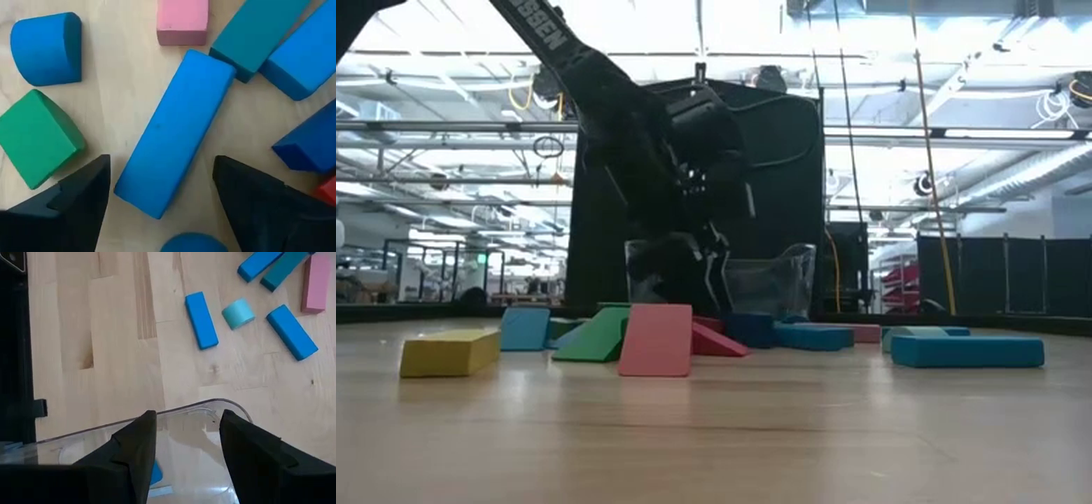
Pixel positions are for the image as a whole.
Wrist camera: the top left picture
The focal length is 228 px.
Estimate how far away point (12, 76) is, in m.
0.13
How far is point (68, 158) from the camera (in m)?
0.10
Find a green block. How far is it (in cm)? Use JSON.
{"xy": [36, 136], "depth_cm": 10.1}
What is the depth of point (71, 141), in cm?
10.0
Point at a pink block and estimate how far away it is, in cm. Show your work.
Location: (183, 19)
Edge pixels: (157, 22), (207, 22)
Apparent size = 207 - 157 = 50 px
True size ≈ 2.3 cm
Distance from the camera = focal length * true size / apparent size = 228 * 2.3 / 50 = 10.5 cm
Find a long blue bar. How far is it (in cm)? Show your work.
Location: (174, 129)
Edge pixels: (136, 207), (213, 58)
Apparent size = sqrt((213 - 136)^2 + (207 - 58)^2) = 168 px
True size ≈ 7.2 cm
Distance from the camera = focal length * true size / apparent size = 228 * 7.2 / 168 = 9.8 cm
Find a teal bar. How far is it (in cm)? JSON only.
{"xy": [255, 31], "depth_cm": 10.0}
